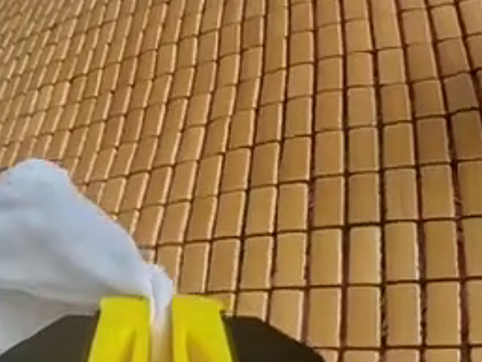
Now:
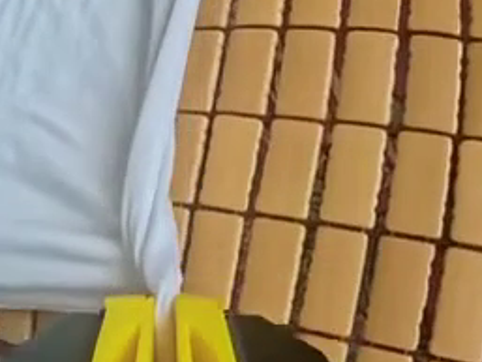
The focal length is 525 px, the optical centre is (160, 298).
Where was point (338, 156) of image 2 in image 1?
out of view
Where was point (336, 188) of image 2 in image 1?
out of view
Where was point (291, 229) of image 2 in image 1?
out of view
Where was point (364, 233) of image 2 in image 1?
out of view
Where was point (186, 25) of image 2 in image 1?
out of view
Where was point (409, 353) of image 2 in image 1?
out of view
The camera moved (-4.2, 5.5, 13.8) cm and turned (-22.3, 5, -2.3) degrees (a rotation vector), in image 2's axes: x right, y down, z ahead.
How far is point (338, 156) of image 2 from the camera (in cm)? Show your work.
Same point in image 1: out of view, so can't triangulate
Depth by eye ≈ 19.1 cm
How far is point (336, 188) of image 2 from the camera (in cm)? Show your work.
Same point in image 1: out of view, so can't triangulate
Depth by eye ≈ 19.1 cm
